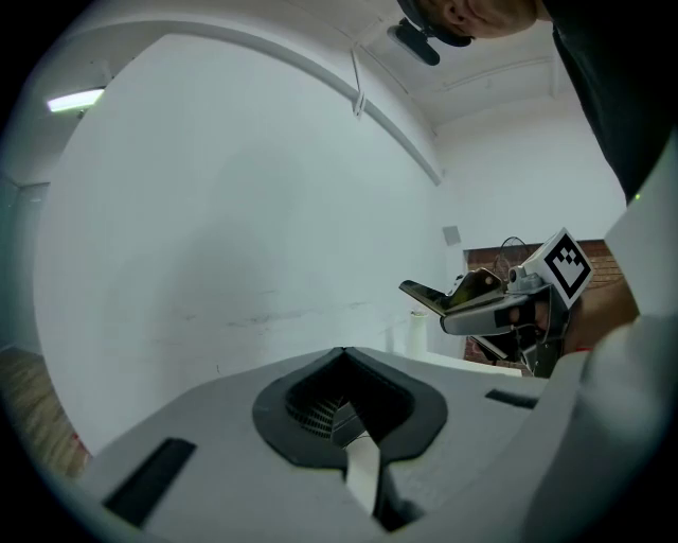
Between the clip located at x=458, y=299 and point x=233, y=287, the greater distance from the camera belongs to point x=233, y=287.
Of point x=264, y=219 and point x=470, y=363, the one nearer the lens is point x=264, y=219.
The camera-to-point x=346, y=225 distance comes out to 591 millimeters.
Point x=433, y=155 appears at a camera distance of 1373 millimeters.
